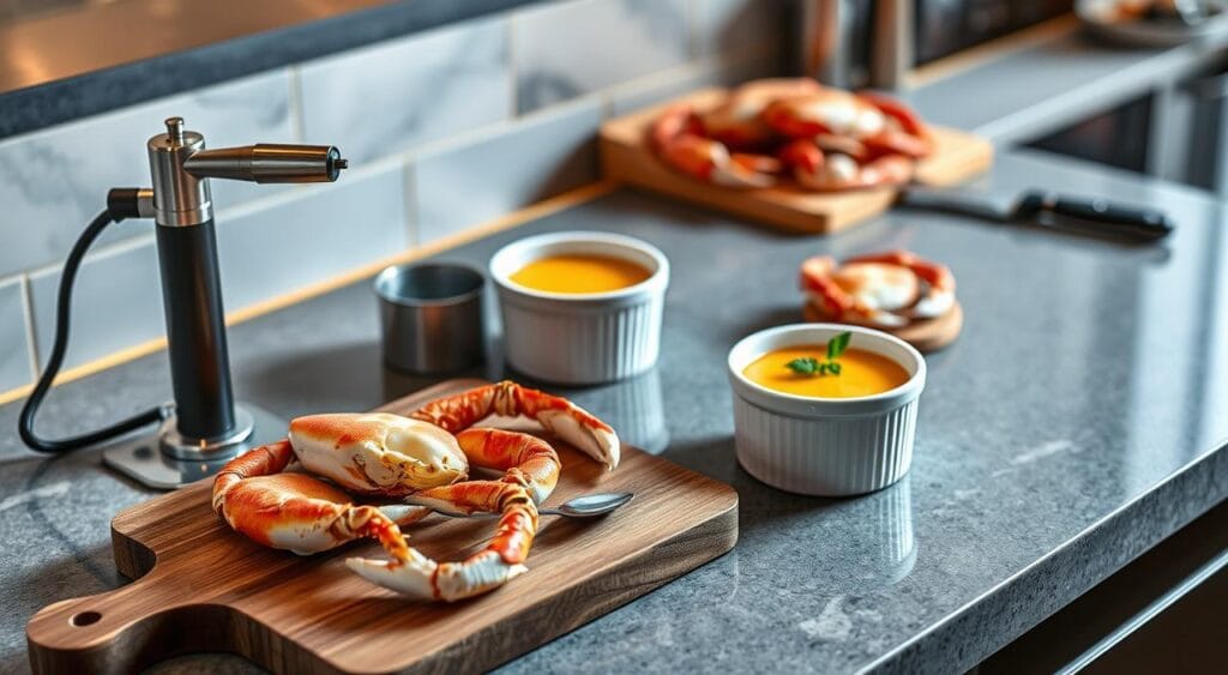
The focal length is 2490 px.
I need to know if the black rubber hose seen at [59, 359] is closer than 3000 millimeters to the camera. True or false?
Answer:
true
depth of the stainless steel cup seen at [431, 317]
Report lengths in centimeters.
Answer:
approx. 139 centimeters
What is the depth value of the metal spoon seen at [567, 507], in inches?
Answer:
approx. 47 inches
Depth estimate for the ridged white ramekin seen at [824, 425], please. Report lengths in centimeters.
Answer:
approx. 124 centimeters
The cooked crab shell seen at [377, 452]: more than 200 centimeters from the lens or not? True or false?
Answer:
false
